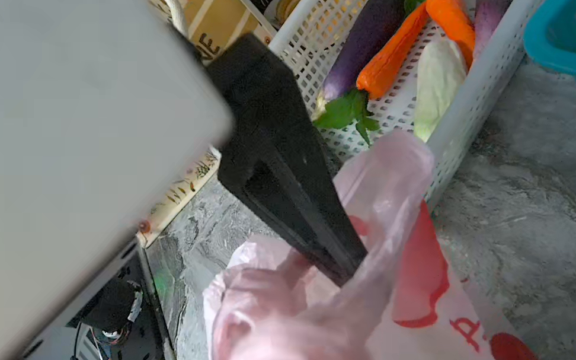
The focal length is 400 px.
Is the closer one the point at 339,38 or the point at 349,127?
the point at 349,127

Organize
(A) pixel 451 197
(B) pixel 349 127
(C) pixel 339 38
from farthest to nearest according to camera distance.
(C) pixel 339 38, (B) pixel 349 127, (A) pixel 451 197

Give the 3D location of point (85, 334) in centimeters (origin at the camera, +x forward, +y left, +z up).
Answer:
(55.3, 28.4, -20.2)

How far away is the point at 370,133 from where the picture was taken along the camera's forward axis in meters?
0.451

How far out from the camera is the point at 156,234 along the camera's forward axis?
593 mm

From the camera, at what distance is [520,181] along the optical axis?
0.341 m

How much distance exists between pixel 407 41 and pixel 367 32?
0.047 metres

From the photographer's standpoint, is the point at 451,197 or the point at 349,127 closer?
the point at 451,197

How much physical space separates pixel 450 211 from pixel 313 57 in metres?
0.250

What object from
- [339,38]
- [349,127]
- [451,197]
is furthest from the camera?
[339,38]

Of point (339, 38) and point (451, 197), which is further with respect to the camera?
point (339, 38)

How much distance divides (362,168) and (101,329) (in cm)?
46.3

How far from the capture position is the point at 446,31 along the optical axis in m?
0.427

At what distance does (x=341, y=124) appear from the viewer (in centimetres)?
45.8

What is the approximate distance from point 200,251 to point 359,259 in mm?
427

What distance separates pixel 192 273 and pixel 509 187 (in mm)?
367

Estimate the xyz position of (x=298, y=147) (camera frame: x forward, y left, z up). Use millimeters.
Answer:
(117, -3, 9)

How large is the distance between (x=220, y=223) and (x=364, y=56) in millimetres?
271

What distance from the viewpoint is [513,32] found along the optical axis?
29.6 cm

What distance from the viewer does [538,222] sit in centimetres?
31.8

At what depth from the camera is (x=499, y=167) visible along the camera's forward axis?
356mm

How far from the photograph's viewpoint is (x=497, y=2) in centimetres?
37.8

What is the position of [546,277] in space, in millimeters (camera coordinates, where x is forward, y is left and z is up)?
(298, -184, -65)
